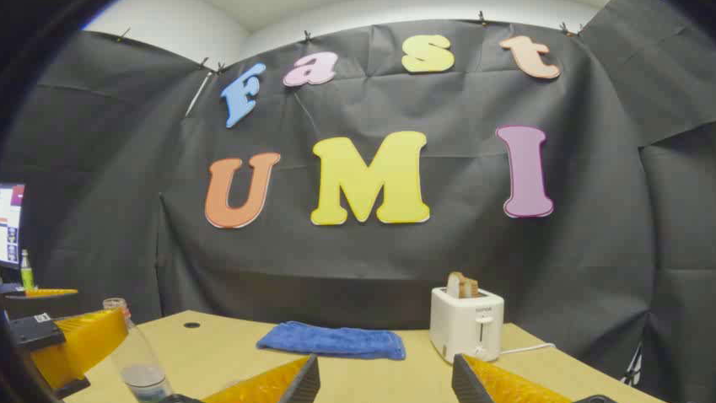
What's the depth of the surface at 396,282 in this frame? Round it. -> approximately 28 inches
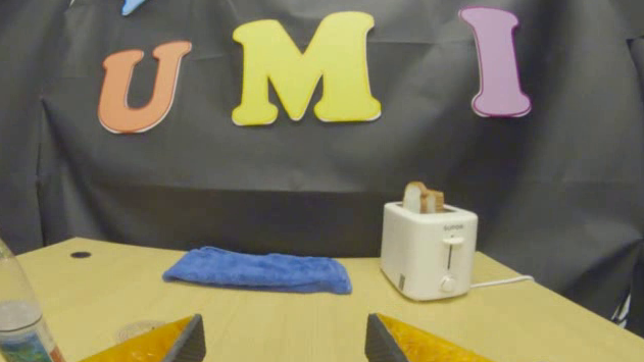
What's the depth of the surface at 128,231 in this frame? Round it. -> approximately 31 inches
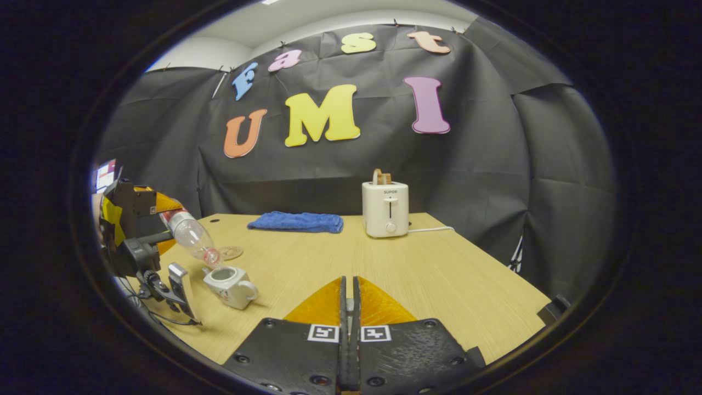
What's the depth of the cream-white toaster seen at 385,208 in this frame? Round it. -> approximately 19 inches
